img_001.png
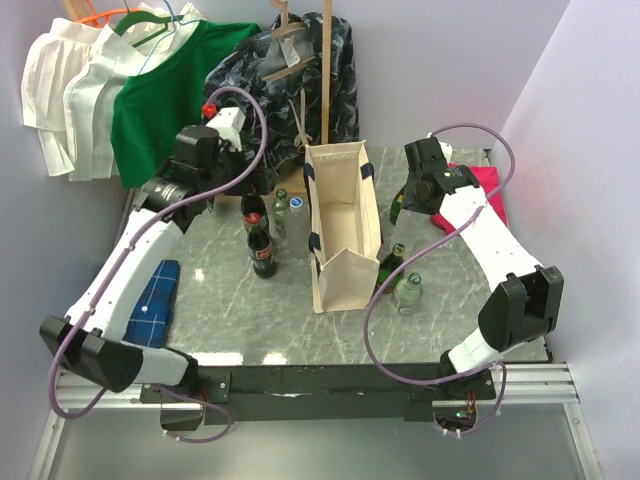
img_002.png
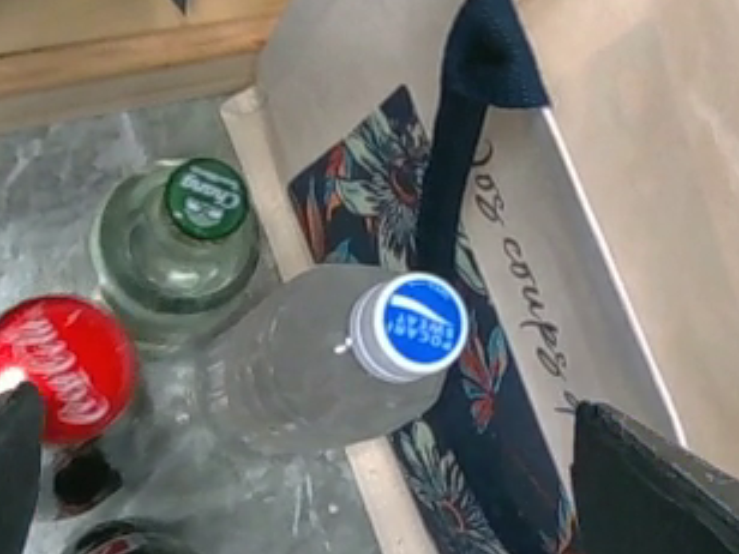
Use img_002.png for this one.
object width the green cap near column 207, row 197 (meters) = 0.026
